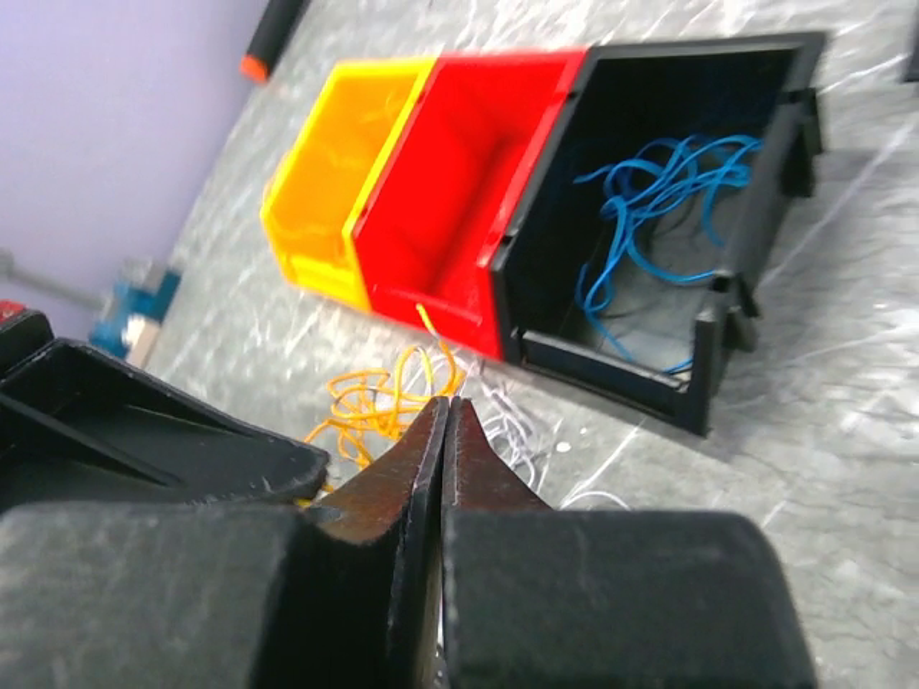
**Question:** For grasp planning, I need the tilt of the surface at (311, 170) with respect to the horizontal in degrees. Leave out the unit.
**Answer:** 87

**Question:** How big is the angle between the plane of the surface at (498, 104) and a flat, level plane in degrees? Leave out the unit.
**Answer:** 85

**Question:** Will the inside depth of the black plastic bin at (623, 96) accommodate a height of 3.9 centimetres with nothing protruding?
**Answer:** Yes

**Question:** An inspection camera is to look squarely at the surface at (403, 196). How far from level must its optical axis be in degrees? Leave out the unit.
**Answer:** 2

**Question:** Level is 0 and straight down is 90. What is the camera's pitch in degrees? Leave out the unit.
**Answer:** 50

